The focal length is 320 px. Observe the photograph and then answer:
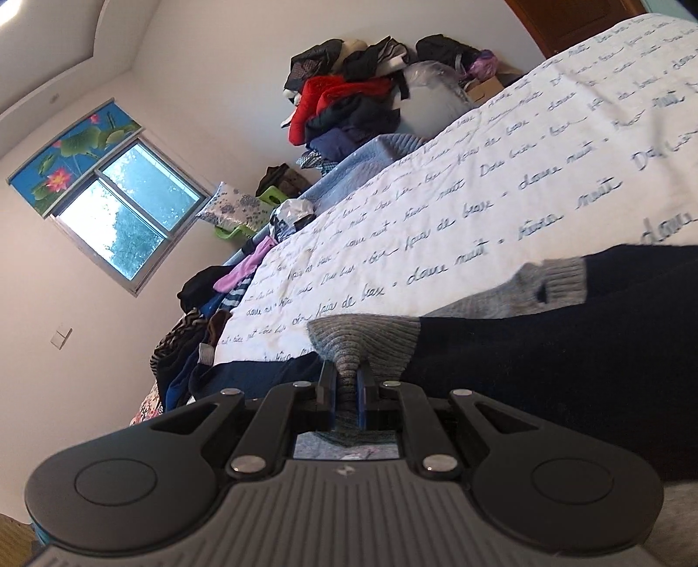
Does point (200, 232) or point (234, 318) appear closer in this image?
point (234, 318)

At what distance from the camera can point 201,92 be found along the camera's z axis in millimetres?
2337

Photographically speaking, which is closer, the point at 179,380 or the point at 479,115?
the point at 479,115

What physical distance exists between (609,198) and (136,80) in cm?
373.0

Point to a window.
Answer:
(127,209)

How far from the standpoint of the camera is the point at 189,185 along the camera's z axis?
2553mm

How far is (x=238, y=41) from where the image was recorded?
1928 mm

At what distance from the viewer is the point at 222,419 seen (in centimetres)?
7.4

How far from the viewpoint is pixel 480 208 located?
31.3cm

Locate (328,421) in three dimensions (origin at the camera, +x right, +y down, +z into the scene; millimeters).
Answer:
(-5, 40, 95)

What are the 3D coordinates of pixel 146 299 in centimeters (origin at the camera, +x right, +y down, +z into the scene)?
(-143.9, 5.8, 204.7)

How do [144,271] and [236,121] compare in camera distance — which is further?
[236,121]

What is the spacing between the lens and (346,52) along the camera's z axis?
1671 millimetres

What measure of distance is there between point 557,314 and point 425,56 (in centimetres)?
213.7

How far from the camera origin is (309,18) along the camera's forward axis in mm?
1715

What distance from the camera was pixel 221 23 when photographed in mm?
1815

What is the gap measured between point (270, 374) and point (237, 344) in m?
0.220

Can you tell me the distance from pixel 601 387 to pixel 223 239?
8.916ft
